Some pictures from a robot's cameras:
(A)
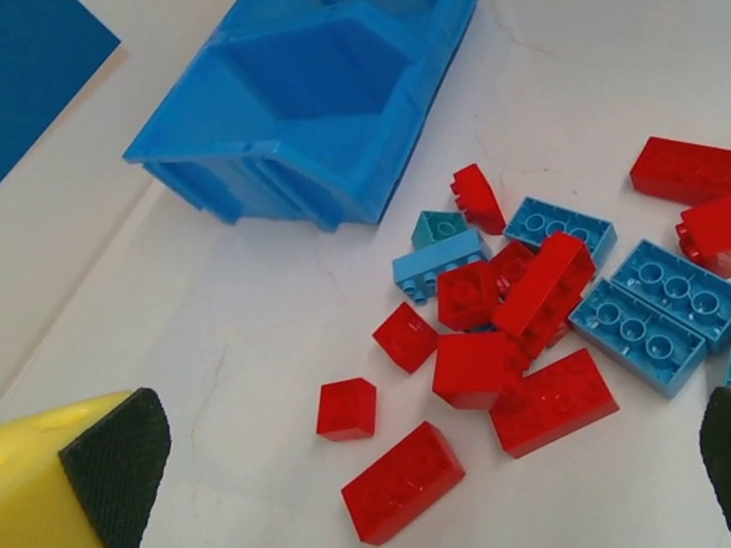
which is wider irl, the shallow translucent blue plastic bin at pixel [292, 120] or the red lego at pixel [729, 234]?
the shallow translucent blue plastic bin

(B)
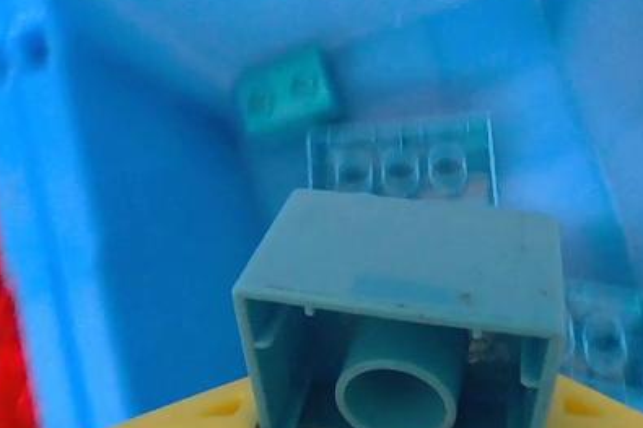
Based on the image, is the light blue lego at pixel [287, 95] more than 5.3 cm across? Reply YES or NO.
NO

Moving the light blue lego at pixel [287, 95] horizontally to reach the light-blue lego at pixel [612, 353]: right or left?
right

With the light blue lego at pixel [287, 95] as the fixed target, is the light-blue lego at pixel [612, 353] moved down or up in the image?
up

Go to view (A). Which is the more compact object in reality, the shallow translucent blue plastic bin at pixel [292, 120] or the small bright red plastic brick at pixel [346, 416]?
the small bright red plastic brick

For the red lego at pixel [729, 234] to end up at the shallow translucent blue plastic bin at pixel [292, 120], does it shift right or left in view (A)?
left

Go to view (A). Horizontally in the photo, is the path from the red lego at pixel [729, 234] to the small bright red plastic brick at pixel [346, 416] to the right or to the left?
left

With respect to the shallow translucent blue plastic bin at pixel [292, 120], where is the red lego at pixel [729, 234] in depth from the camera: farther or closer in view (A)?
closer

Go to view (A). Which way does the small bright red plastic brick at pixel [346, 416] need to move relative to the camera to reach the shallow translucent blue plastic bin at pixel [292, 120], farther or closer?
farther

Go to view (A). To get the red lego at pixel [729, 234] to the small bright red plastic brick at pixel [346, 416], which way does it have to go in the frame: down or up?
down

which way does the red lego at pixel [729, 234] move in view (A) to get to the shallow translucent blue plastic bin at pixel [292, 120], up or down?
up

